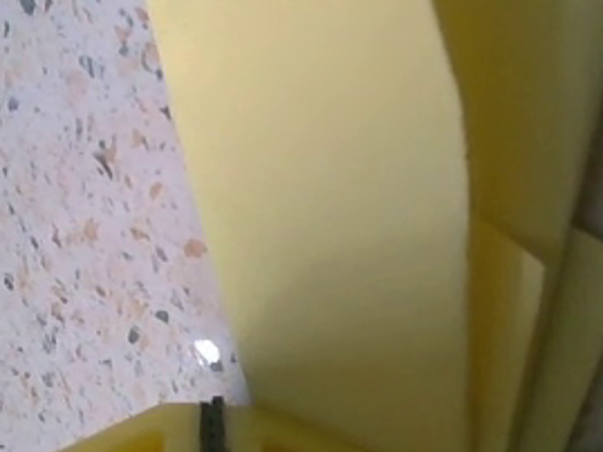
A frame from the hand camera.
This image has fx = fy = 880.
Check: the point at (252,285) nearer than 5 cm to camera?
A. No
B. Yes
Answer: A
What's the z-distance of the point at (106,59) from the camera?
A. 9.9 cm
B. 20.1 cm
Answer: A
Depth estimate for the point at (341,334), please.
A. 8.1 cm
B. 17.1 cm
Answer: A
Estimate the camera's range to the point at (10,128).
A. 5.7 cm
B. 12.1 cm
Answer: B
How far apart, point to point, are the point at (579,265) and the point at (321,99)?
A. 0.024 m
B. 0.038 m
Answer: A
